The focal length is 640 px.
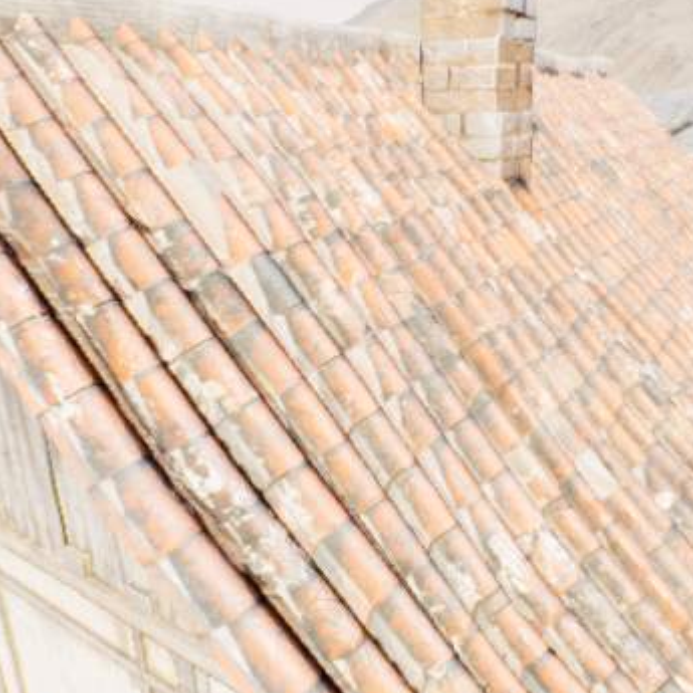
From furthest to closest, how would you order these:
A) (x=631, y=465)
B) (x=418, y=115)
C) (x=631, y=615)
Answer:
(x=418, y=115) > (x=631, y=465) > (x=631, y=615)

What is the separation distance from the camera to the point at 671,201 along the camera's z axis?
222 inches

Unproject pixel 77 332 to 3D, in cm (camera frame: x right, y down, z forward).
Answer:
(-69, -4, 175)

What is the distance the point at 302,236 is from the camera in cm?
237

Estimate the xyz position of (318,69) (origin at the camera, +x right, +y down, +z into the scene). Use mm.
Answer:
(-136, -1458, 3314)

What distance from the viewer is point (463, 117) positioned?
3.68m

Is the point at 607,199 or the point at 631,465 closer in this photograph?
the point at 631,465

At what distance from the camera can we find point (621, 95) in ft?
23.1

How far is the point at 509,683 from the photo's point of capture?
181cm

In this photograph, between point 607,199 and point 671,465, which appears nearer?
point 671,465

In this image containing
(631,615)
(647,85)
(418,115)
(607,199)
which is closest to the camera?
(631,615)

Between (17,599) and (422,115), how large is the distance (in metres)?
4.43

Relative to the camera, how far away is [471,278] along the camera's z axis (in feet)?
9.65

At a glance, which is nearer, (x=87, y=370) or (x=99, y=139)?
(x=87, y=370)

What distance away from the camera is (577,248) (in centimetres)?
379

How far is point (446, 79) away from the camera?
3645 millimetres

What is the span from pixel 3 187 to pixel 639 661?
2.44 metres

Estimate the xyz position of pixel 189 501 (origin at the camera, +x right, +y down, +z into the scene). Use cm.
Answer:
(-37, 37, 165)

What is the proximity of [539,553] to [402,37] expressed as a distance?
127 inches

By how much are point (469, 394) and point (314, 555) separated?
3.13 feet

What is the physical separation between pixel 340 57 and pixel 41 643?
4548 millimetres

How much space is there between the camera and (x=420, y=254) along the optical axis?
9.33 feet

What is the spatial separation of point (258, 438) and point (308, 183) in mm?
1267
